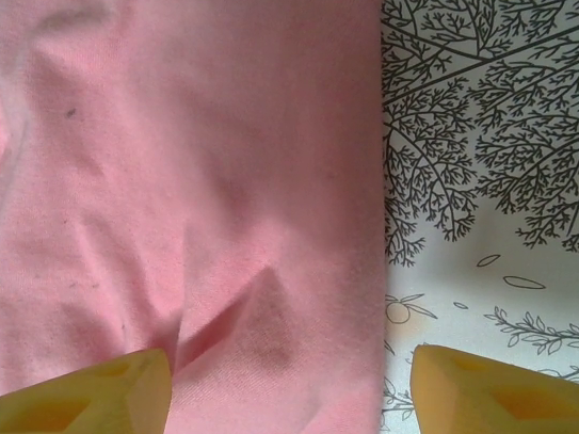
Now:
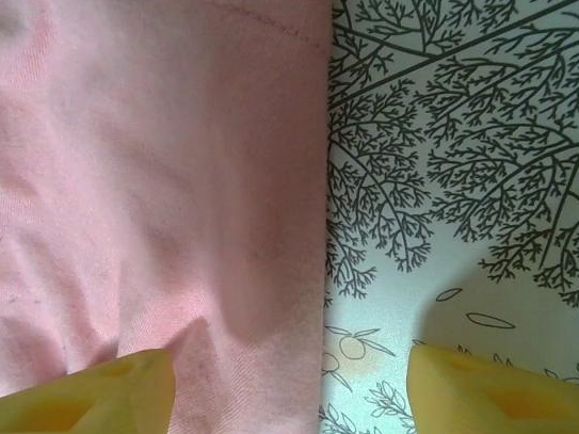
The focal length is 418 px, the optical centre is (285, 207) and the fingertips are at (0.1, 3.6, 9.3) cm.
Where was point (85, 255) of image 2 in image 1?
[146, 230]
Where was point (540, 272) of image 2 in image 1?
[567, 238]
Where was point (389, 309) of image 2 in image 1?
[434, 275]
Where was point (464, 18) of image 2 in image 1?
[512, 30]
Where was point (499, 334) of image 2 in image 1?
[531, 294]
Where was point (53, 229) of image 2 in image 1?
[115, 209]
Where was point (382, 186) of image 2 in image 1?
[435, 166]
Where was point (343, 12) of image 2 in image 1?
[411, 21]
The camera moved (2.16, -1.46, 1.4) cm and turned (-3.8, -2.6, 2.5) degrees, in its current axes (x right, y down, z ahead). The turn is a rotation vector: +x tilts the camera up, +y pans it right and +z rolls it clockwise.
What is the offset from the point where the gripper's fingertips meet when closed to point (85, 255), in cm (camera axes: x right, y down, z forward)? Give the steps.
Same point in image 1: (146, 230)
Lens distortion: small
Without the rotation = (146, 230) rotated by (3.8, 2.6, -2.5) degrees = (168, 208)
Disparity in x = 168 - 85 = 83 px
Pixels from centre = 168 - 285 = -117 px
Depth = (focal length × move right - pixels from centre × move ahead) / disparity = (418 × 2.16 - (-117) × 1.4) / 83 = (902.88 - (-163.8)) / 83 = 1066.68 / 83 = 12.9 cm
Right of the camera = (x - centre x) × depth / focal length = (85 - 285) × 12.9 / 418 = -6.2 cm
Down from the camera = (y - centre y) × depth / focal length = (255 - 207) × 12.9 / 418 = 1.5 cm
From the fingertips = (right, down, depth) - fingertips = (-6.2, 1.5, 12.9) - (0.1, 3.6, 9.3) = (-6.3, -2.1, 3.6) cm
Between the fingers? no
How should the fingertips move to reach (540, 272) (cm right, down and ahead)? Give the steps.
Same point in image 1: (567, 238)
Lens distortion: small
Without the rotation = (567, 238) rotated by (3.8, 2.6, -2.5) degrees = (595, 198)
Disparity in y = 198 - 272 = -74 px
Pixels from centre = 198 - 207 = -9 px
Depth = (focal length × move down - pixels from centre × move ahead) / disparity = (418 × (-1.46) - (-9) × 1.4) / (-74) = (-610.28 - (-12.6)) / (-74) = -597.68 / (-74) = 8.1 cm
Right of the camera = (x - centre x) × depth / focal length = (540 - 285) × 8.1 / 418 = 4.9 cm
Down from the camera = (y - centre y) × depth / focal length = (272 - 207) × 8.1 / 418 = 1.3 cm
From the fingertips = (right, down, depth) - fingertips = (4.9, 1.3, 8.1) - (0.1, 3.6, 9.3) = (4.8, -2.3, -1.2) cm
Between the fingers? no
